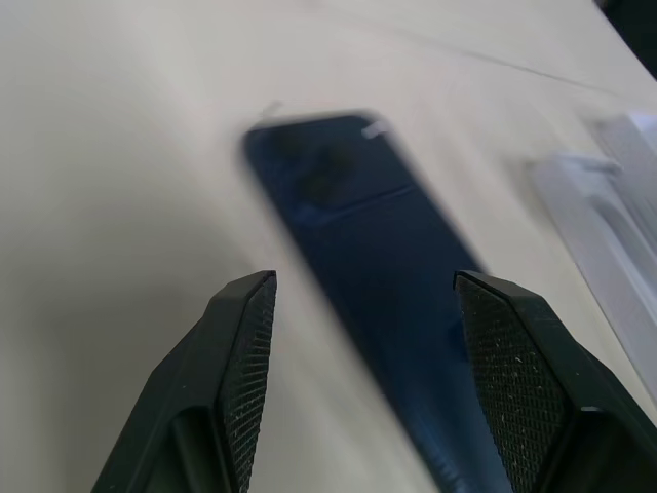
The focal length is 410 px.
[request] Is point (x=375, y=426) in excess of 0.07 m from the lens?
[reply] Yep
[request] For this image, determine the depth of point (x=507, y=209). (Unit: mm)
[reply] About 228 mm
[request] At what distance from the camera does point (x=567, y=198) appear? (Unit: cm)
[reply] About 24.8 cm
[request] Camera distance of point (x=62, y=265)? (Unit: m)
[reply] About 0.106 m
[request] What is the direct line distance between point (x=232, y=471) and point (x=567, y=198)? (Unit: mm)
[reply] About 254 mm
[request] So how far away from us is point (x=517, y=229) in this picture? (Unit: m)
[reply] About 0.223 m
